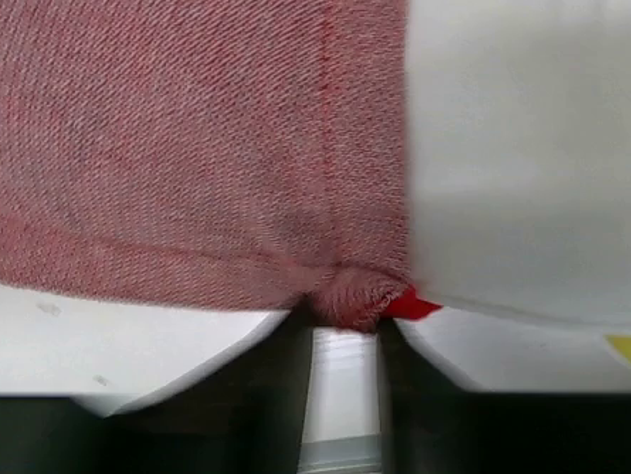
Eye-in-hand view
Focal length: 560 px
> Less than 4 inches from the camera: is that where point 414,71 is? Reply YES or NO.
NO
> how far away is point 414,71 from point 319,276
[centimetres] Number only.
5.9
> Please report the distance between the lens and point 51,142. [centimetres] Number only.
15.2
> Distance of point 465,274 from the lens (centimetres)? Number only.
14.6
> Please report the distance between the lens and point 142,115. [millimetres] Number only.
147
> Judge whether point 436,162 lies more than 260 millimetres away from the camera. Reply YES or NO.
NO
